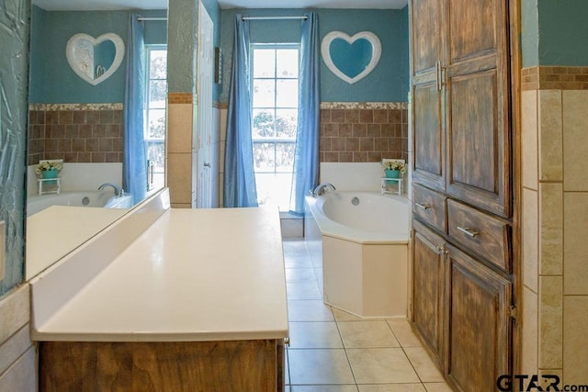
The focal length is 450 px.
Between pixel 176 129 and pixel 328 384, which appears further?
pixel 176 129

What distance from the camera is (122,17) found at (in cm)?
159

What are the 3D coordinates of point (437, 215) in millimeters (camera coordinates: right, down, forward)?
(701, 94, 2174)

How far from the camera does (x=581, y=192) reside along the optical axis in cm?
135

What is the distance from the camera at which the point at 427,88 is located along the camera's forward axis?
2311 mm

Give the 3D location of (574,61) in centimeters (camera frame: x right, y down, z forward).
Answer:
(84, -40, 134)

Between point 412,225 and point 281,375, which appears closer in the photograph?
point 281,375

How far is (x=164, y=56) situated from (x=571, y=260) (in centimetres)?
224

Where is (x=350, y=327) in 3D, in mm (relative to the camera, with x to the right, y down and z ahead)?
(351, 815, 2768)

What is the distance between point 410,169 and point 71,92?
1.93 meters

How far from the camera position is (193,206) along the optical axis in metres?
3.28

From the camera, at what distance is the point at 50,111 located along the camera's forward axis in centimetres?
109

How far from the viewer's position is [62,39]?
1.17 m

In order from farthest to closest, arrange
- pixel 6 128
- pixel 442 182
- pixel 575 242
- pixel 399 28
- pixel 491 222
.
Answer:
1. pixel 399 28
2. pixel 442 182
3. pixel 491 222
4. pixel 575 242
5. pixel 6 128

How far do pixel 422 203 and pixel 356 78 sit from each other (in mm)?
2842

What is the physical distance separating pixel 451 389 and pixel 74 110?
1.93m

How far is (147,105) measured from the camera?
6.70 ft

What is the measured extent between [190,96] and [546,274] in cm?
248

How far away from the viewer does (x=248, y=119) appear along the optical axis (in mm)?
4863

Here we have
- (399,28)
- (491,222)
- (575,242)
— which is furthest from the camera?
(399,28)

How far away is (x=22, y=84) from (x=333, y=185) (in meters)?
4.18

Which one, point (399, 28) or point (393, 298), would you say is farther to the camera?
point (399, 28)

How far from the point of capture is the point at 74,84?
126 cm
